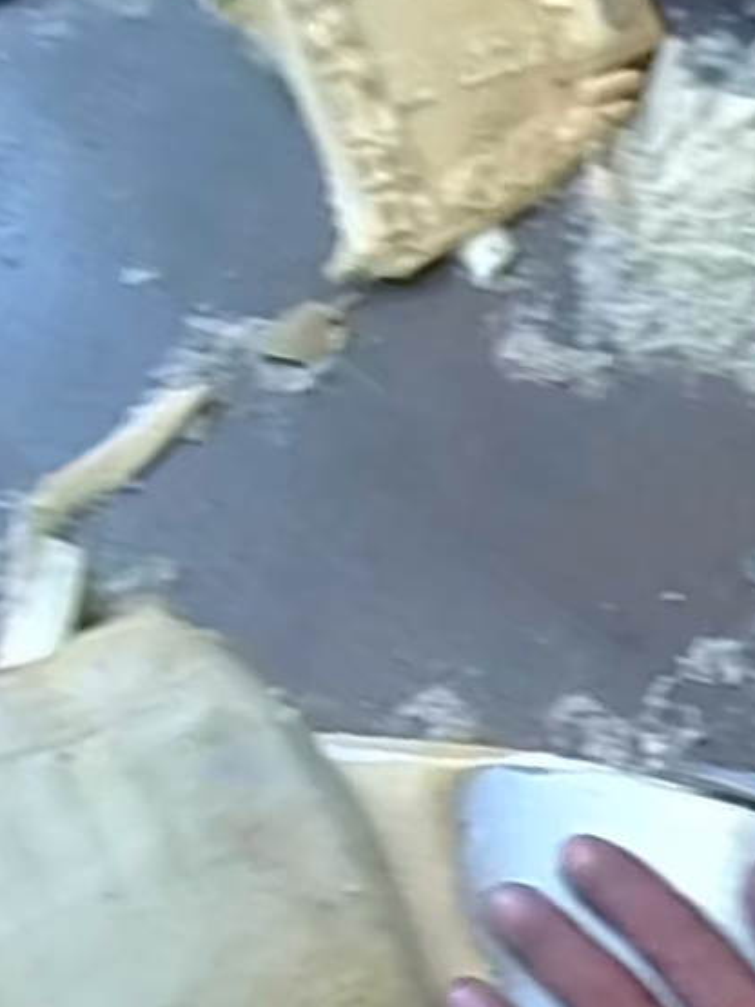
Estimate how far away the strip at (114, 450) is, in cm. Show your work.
Opposite edges: (22, 532), (211, 387)
Real span ≈ 10.7 cm
Span in the image = sqrt((211 - 22)^2 + (532 - 387)^2) = 238 px
Focal length ≈ 1380 px
Depth = focal length * real span / span in the image = 1380 * 10.7 / 238 = 62.0 cm
